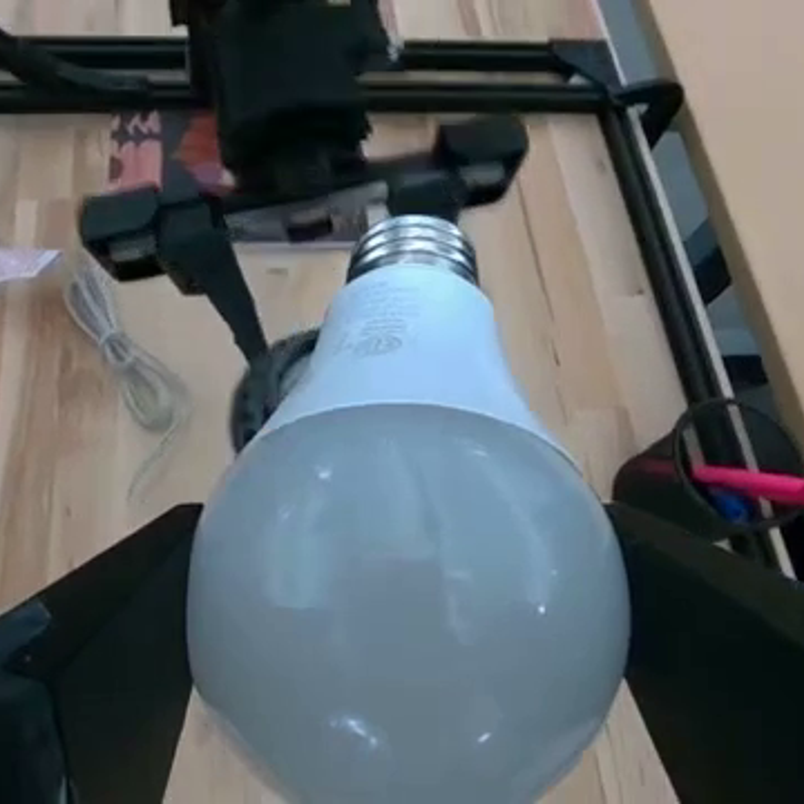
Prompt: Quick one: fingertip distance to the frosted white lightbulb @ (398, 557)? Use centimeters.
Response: Distance is 3.7 cm.

